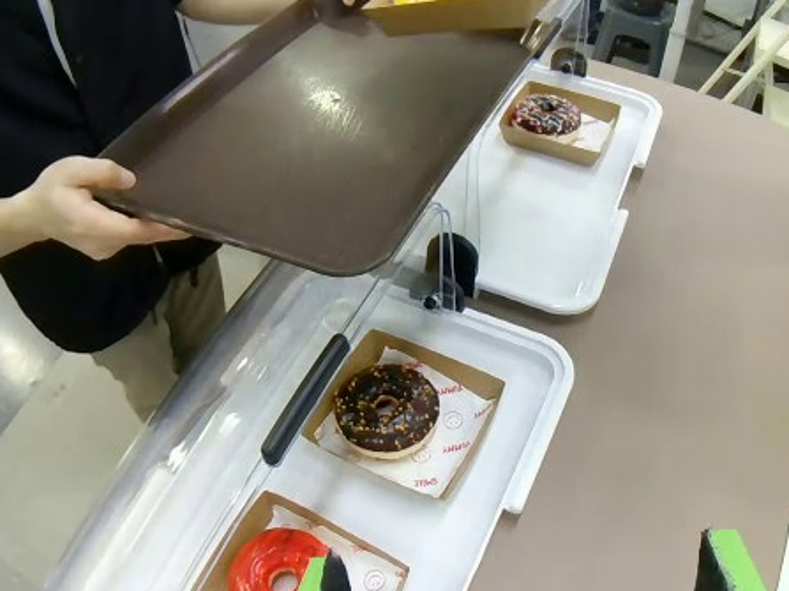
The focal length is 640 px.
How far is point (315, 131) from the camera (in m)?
0.49
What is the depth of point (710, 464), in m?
0.58
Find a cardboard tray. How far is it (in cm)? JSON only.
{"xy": [496, 11], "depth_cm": 40.6}
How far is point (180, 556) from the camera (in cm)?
49.5
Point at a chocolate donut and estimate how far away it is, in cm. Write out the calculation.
Location: (387, 408)
Endpoints: (334, 411), (438, 411)
Apparent size = 438 - 334 = 104 px
Actual size ≈ 9.3 cm
Depth = focal length * actual size / apparent size = 640 * 9.3 / 104 = 57.2 cm
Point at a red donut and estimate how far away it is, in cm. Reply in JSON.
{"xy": [278, 553], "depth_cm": 48.3}
